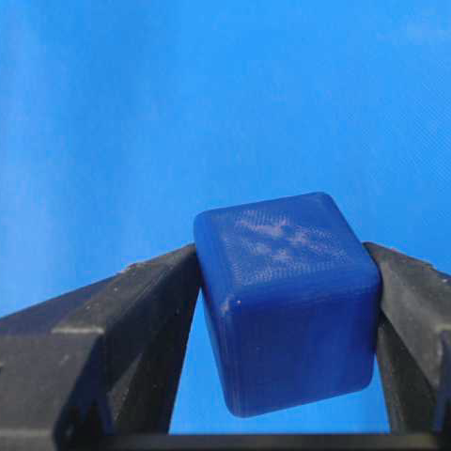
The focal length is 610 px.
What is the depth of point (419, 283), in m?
0.120
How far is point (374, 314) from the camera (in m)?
0.141
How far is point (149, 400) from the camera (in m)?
0.124
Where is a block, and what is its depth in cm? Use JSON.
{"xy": [286, 301], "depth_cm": 13.5}
